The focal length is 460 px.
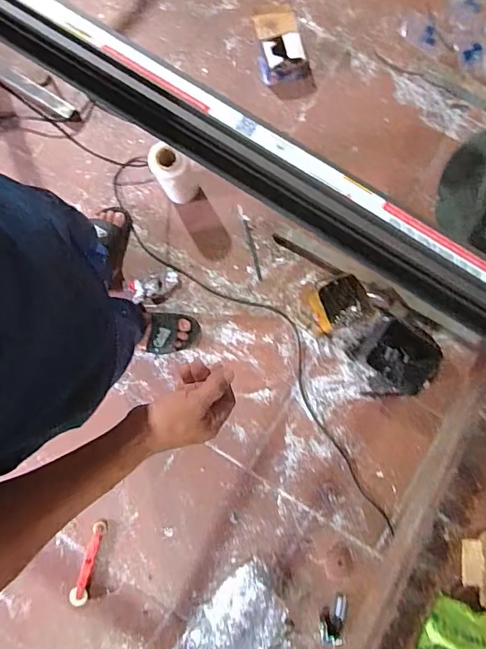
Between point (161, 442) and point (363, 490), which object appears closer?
point (161, 442)

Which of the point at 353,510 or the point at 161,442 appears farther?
the point at 353,510

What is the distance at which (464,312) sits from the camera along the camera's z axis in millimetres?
469

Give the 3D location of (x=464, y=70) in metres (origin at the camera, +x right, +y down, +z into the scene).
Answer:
(0.664, -0.762, 1.290)

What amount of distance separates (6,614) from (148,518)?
423 millimetres

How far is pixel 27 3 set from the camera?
41.4cm

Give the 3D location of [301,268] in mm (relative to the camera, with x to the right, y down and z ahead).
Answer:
(168, -163, 1306)

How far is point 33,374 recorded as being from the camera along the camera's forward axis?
0.39 m

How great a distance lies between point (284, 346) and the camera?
131.4cm

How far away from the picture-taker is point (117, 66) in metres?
0.42

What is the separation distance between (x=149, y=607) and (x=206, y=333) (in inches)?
28.85

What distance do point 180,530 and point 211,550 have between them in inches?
3.84

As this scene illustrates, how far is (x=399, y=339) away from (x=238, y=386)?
457 millimetres

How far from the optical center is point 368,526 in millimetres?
1277

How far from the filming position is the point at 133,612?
1.34m

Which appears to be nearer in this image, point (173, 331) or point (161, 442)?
point (161, 442)

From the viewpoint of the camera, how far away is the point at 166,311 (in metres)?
1.32

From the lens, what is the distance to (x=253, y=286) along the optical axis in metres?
1.32

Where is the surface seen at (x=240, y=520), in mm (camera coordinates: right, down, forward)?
(-3, 514, 1312)

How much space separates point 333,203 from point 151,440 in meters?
0.30

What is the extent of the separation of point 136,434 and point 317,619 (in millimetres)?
1060
